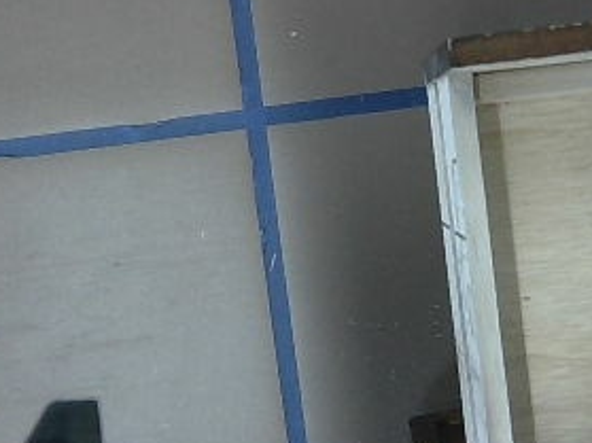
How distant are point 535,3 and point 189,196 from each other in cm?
19.5

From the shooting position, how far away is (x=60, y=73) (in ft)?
1.593

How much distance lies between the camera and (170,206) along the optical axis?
19.56 inches

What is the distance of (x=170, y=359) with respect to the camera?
20.13 inches

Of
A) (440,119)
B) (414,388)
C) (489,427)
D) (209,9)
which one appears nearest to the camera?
(489,427)

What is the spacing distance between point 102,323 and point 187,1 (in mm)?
167

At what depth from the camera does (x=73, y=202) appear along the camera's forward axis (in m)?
0.497

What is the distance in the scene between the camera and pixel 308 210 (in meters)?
0.497

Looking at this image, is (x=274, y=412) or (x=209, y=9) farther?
(x=274, y=412)

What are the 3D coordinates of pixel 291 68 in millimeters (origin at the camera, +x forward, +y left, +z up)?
(484, 2, 75)

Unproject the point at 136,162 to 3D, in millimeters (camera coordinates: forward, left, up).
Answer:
(493, 79, 30)

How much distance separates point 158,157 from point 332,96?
0.300 feet

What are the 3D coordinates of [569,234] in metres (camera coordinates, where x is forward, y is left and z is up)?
(0.380, -0.105, -0.005)

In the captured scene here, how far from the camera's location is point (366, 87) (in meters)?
0.486

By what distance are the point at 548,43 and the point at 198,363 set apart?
0.272 m

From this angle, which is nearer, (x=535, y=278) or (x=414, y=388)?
(x=535, y=278)

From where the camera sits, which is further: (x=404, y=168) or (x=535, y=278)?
(x=404, y=168)

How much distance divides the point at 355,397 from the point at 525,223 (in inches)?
6.74

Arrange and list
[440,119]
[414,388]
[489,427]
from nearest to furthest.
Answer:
[489,427] < [440,119] < [414,388]

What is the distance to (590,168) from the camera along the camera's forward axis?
1.240 feet

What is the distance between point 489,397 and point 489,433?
0.040 ft

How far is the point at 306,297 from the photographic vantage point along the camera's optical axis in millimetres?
505

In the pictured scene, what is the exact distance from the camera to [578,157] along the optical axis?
378 mm
